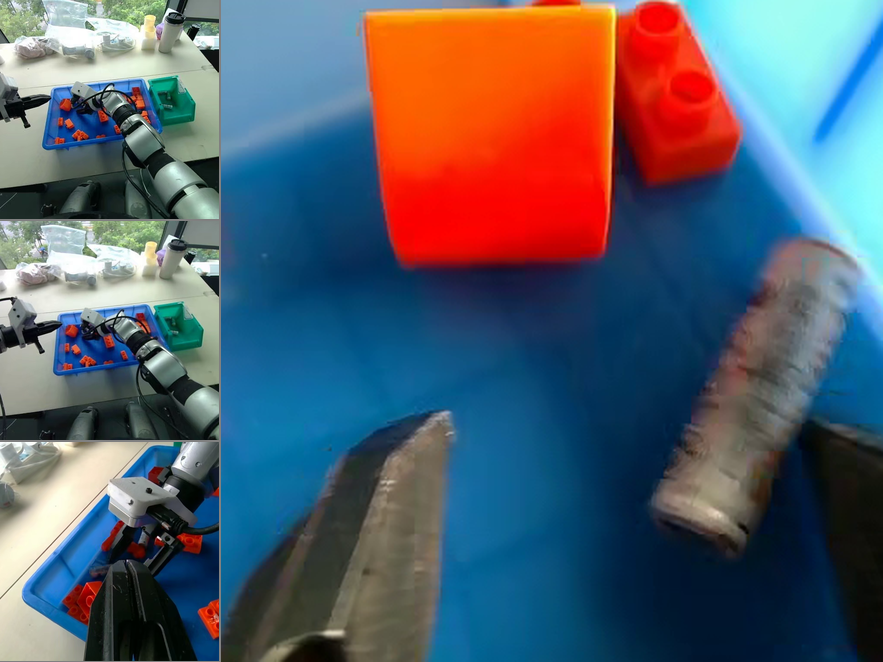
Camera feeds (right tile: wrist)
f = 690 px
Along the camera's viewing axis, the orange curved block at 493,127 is 10.0 cm out.
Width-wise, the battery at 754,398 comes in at 1.4 cm.
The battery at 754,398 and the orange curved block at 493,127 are 5.4 cm apart.
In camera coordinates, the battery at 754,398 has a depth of 9.4 cm.
